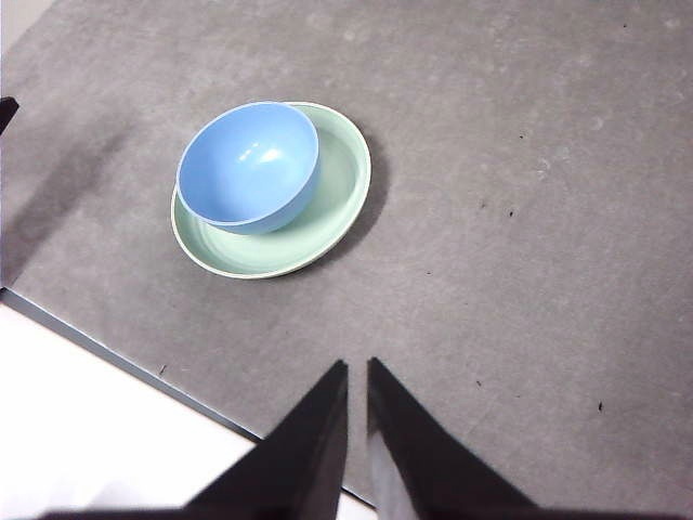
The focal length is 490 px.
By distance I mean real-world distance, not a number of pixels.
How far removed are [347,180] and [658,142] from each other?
27.2 cm

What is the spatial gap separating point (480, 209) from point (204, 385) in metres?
0.280

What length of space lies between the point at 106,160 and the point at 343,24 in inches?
12.54

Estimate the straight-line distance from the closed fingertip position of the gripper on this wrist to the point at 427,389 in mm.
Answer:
261

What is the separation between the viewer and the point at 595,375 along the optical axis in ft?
1.140

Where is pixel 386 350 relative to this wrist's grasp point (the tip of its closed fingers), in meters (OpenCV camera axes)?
(0.024, 0.044, 0.266)

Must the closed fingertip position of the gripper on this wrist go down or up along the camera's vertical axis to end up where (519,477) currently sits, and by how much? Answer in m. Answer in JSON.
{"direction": "down", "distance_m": 0.118}

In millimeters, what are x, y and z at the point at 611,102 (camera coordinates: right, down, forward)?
(233, -142, 446)

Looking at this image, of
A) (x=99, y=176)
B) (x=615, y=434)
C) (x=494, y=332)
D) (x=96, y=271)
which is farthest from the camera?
(x=99, y=176)

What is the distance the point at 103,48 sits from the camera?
0.670 m

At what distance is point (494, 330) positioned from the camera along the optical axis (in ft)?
1.236

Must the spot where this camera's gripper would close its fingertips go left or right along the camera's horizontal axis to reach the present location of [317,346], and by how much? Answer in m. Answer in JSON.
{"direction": "left", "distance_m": 0.032}

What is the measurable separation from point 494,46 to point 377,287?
29.1 cm

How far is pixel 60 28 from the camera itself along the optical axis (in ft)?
2.367

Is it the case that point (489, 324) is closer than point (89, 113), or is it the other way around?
point (489, 324)

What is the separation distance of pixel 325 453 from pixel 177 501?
352 mm

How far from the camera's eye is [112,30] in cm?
68.5

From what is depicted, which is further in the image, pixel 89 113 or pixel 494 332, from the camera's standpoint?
pixel 89 113

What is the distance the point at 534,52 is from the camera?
492 millimetres

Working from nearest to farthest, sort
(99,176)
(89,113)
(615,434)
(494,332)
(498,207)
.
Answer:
1. (615,434)
2. (494,332)
3. (498,207)
4. (99,176)
5. (89,113)

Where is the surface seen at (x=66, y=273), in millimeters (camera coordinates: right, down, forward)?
(-296, 15, 504)

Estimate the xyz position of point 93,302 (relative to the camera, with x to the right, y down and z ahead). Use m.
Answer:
(-0.255, 0.043, 0.479)

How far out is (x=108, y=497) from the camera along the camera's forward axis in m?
0.388

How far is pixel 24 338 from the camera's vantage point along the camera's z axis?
1.567ft

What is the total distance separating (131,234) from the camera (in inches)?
19.98

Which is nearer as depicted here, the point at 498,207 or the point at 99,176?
the point at 498,207

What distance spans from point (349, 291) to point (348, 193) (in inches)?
3.93
